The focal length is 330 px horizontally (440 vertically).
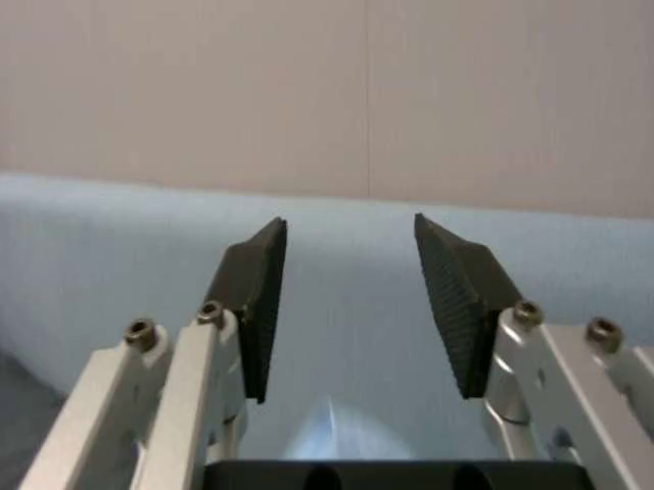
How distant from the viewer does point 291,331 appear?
0.434 meters

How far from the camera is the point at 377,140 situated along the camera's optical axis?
1.470 ft

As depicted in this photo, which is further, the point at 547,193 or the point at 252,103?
the point at 252,103

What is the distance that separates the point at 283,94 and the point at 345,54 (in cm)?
10.7

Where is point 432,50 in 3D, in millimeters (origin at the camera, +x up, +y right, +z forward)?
(175, 130, 392)

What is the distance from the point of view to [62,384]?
801 mm

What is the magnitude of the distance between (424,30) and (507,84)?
0.105 m

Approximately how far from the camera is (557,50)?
0.338m

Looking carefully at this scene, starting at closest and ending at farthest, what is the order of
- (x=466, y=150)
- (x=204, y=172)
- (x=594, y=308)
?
1. (x=594, y=308)
2. (x=466, y=150)
3. (x=204, y=172)

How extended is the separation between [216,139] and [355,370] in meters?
0.377

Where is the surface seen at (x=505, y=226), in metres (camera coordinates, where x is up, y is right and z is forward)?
(0.016, 0.189, 0.343)

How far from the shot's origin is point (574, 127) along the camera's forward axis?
346 millimetres

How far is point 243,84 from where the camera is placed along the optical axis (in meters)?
0.522

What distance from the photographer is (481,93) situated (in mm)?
378

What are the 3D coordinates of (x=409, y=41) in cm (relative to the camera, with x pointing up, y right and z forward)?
(18.8, 10.4, 40.2)

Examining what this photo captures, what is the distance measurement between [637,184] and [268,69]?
0.460 m

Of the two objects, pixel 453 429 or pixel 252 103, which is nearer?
pixel 453 429

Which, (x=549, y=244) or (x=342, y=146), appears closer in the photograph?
(x=549, y=244)

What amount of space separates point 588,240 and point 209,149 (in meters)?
0.539

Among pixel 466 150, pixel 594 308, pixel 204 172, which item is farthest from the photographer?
pixel 204 172

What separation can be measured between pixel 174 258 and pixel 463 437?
43.5 centimetres

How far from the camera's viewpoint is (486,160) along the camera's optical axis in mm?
392

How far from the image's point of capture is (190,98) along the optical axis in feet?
1.884
